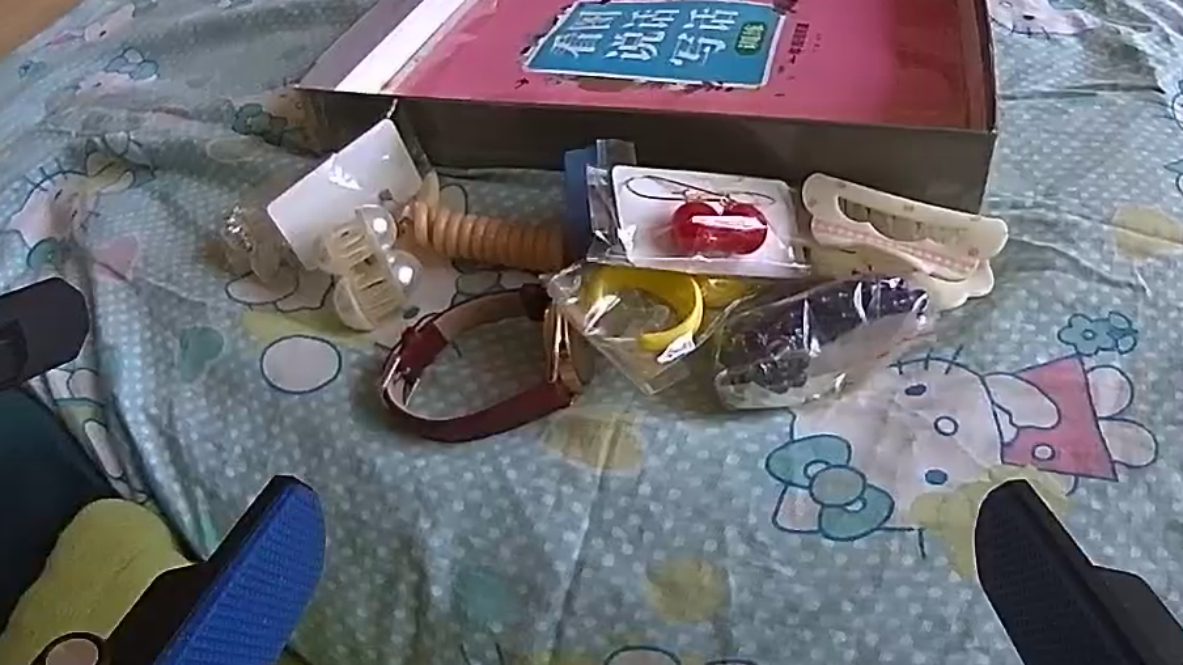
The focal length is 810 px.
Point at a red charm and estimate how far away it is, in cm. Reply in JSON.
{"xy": [706, 229], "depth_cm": 25.4}
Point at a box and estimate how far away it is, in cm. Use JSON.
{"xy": [734, 41], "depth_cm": 38.7}
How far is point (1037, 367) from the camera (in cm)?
24.3
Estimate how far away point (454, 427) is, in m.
0.249
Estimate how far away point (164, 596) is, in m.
0.077
